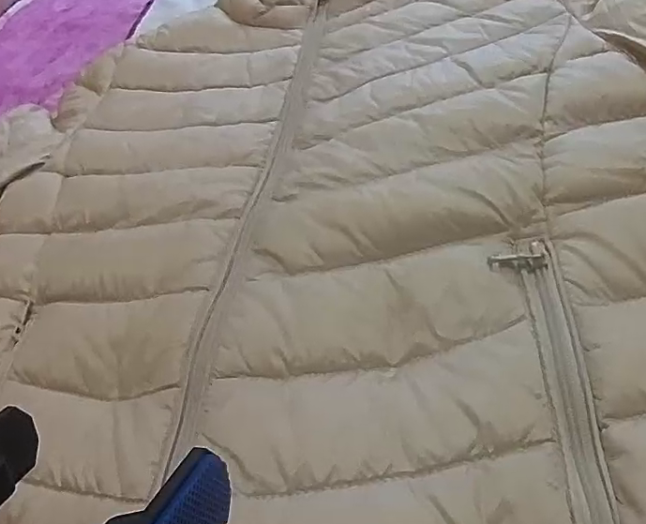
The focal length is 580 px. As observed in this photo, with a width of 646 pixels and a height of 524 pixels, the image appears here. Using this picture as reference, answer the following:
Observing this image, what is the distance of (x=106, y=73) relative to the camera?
17.36 inches

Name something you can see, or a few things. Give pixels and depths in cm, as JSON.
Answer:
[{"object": "pocket zip", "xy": [583, 451], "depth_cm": 14.8}]

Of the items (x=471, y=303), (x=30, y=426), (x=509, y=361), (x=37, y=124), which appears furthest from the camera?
(x=37, y=124)

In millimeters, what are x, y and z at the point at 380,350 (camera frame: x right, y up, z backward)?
(19, -30, -196)

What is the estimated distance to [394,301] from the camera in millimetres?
209

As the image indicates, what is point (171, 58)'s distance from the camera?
426 millimetres

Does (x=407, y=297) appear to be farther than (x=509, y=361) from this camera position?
Yes

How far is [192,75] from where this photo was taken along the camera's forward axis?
0.403 meters

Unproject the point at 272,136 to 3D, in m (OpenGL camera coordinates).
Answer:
(-0.030, 0.069, -0.318)

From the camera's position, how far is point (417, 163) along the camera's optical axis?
25.2cm

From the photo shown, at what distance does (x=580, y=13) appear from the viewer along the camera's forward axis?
292 millimetres

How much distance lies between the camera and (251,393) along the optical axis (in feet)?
0.647

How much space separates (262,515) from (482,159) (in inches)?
6.63

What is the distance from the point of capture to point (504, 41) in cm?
29.6

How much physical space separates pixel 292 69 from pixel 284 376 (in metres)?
0.238

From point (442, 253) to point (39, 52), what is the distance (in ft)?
2.138

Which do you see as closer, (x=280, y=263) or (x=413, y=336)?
(x=413, y=336)

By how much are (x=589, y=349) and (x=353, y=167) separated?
138mm
